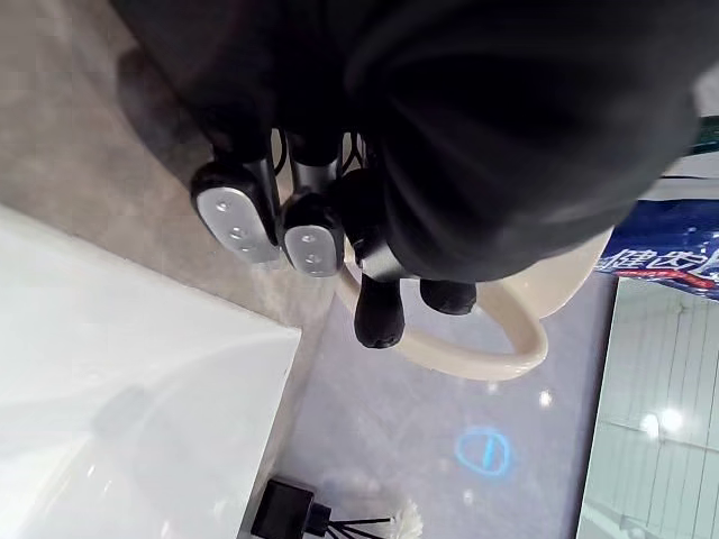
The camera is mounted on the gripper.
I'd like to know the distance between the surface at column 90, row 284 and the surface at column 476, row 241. 17.3cm
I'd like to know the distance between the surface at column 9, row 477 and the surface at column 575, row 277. 30.9cm
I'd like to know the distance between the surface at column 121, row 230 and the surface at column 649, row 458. 47.0cm
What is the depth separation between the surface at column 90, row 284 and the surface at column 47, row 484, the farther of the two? 3.3cm
